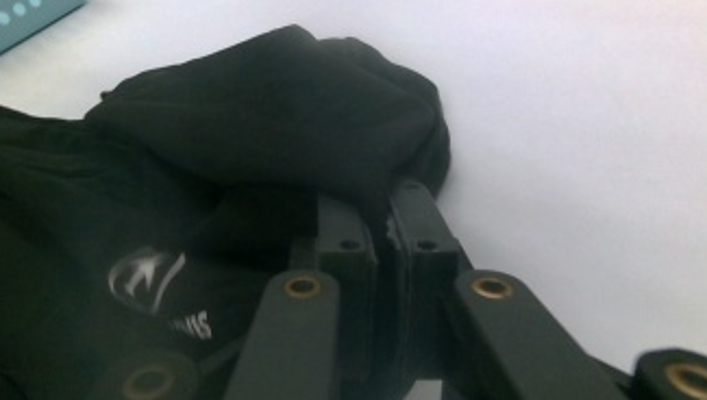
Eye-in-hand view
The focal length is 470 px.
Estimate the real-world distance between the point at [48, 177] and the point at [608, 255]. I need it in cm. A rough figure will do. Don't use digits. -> twenty centimetres
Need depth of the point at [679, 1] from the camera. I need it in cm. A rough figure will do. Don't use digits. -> twenty-eight centimetres
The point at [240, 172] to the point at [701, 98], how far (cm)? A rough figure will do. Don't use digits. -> twenty-one centimetres
